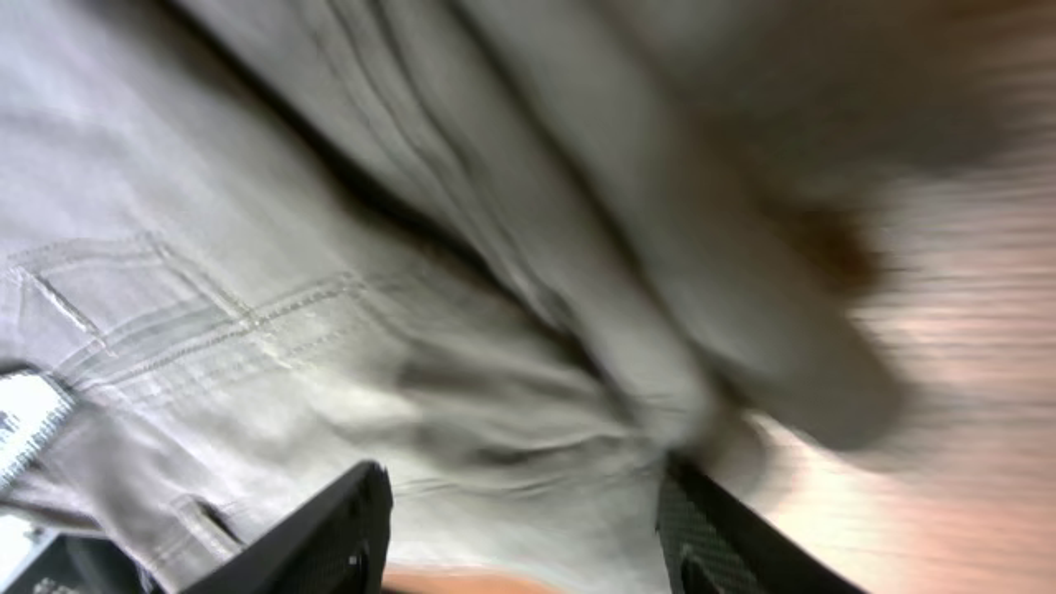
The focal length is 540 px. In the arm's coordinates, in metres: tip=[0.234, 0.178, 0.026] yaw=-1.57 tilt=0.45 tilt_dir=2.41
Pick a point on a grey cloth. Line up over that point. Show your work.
Grey cloth: pixel (276, 344)
Where the gripper would land: (567, 362)
Offset right in the picture ~ -0.082 m
Offset up in the picture ~ -0.021 m, after correcting for the viewing angle (in raw pixels, the point is above the landing spot)
Picture right, in the arm's axes = (cos(yaw), sin(yaw)) = (cos(-1.57), sin(-1.57)) = (0.001, -1.000)
Picture up, in the arm's axes = (-sin(yaw), cos(yaw)) = (1.000, 0.001)
Move = offset right * picture right + offset up * picture up = -0.082 * (0.001, -1.000) + (-0.021) * (1.000, 0.001) = (-0.021, 0.082) m
New position = tip + move = (0.234, 0.178) + (-0.021, 0.082) = (0.213, 0.260) m
Distance to move = sqrt((-0.021)**2 + 0.082**2) = 0.085 m
Lined up to begin with (within 0.02 m)? 0.085 >= 0.02, so no
